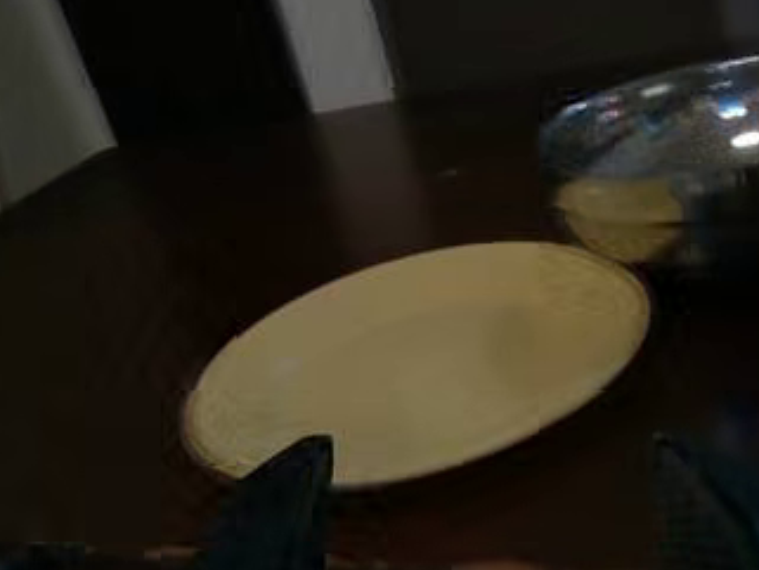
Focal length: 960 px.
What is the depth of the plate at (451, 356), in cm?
39.8
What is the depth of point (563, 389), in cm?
35.7
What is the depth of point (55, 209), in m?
0.90
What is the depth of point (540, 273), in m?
0.45
